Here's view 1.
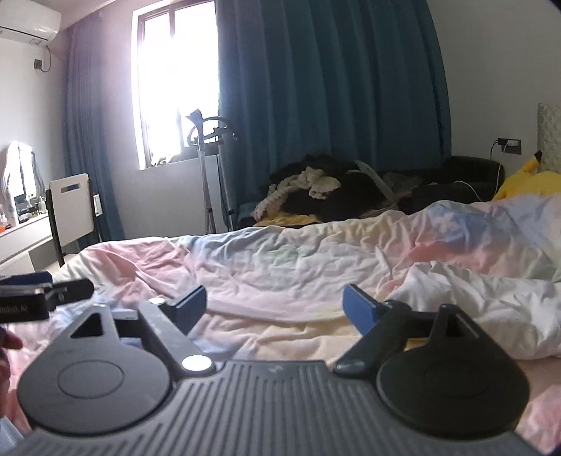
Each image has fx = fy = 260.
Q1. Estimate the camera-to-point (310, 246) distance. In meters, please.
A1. 0.64 m

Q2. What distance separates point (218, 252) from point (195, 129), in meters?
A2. 1.08 m

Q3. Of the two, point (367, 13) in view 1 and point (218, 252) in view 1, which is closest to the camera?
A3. point (218, 252) in view 1

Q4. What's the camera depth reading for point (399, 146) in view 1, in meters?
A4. 1.63 m

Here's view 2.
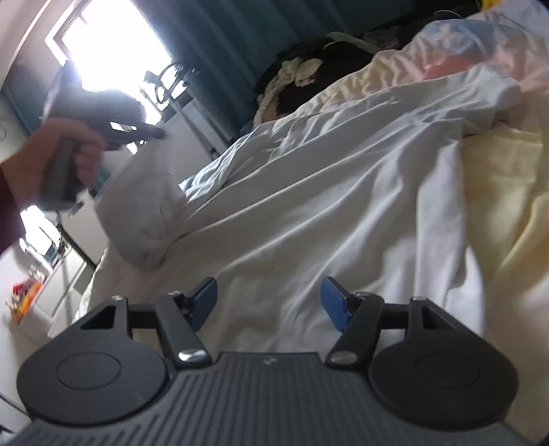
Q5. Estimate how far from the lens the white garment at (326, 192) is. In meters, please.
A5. 0.25 m

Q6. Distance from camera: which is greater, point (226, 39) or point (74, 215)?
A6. point (226, 39)

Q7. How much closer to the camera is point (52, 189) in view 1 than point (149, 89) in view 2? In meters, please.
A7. 0.59 m

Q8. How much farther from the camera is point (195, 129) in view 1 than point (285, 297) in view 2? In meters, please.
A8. 1.24 m

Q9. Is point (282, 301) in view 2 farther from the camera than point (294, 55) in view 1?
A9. no

